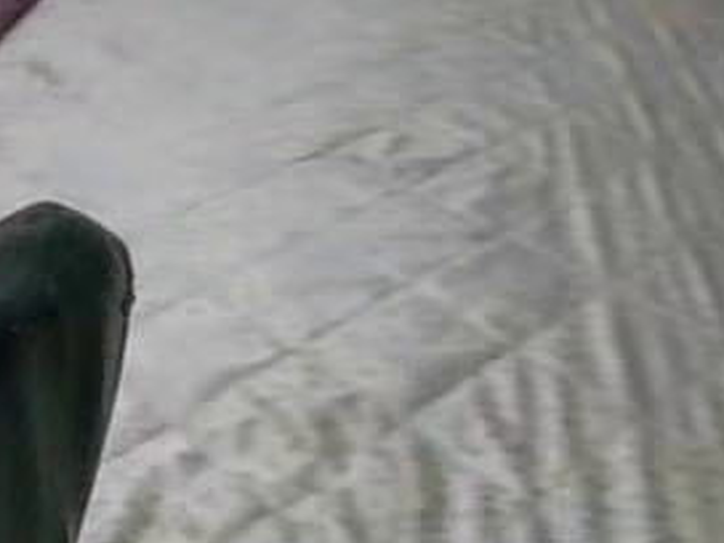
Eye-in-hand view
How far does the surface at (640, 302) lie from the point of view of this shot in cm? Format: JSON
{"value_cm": 72.7}
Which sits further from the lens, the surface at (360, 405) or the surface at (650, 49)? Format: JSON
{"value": "surface at (650, 49)"}
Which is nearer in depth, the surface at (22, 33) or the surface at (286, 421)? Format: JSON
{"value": "surface at (286, 421)"}
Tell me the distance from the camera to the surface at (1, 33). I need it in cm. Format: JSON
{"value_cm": 114.0}
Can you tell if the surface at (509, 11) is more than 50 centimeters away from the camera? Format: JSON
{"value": true}
